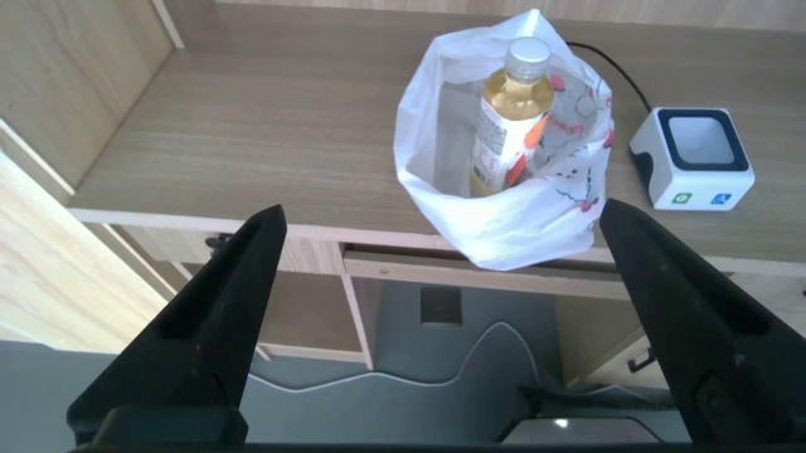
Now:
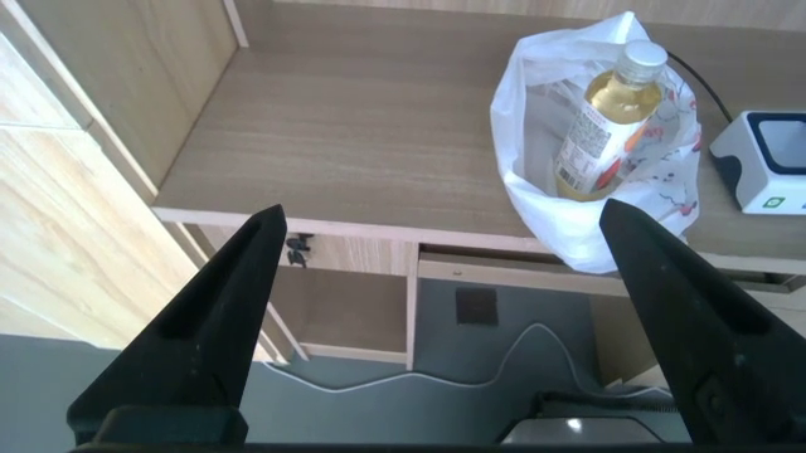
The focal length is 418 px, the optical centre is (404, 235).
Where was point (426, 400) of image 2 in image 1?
[386, 400]
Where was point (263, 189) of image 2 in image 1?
[183, 189]
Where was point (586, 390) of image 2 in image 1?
[549, 389]
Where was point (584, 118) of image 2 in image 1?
[484, 115]
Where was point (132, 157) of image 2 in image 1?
[41, 158]
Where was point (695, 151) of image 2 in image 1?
[606, 148]
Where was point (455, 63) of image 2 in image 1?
[388, 63]
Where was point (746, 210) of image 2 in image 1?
[656, 206]
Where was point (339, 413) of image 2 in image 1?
[298, 413]
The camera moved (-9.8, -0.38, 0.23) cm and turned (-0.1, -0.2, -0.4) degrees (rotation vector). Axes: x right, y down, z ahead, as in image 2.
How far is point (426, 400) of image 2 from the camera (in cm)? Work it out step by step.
Same point in image 1: (386, 400)
Lens distortion: small
Without the rotation = (386, 400) rotated by (0.1, 0.2, 0.4) degrees = (386, 399)
Parallax in x = 386 - 426 = -40 px
Pixels from centre = 386 - 404 = -18 px
Depth = (focal length * move right - pixels from centre * move ahead) / parallax = (418 * (-9.8) - (-18) * 0.23) / (-40) = (-4096.4 - (-4.14)) / (-40) = -4092.26 / (-40) = 102.3 cm
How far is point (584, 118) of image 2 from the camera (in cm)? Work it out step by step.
Same point in image 1: (484, 115)
Lens distortion: small
Without the rotation = (484, 115) rotated by (0.1, 0.2, 0.4) degrees = (486, 115)
Parallax in x = 486 - 584 = -98 px
Pixels from centre = 486 - 404 = 82 px
Depth = (focal length * move right - pixels from centre * move ahead) / parallax = (418 * (-9.8) - 82 * 0.23) / (-98) = (-4096.4 - 18.86) / (-98) = -4115.26 / (-98) = 42.0 cm
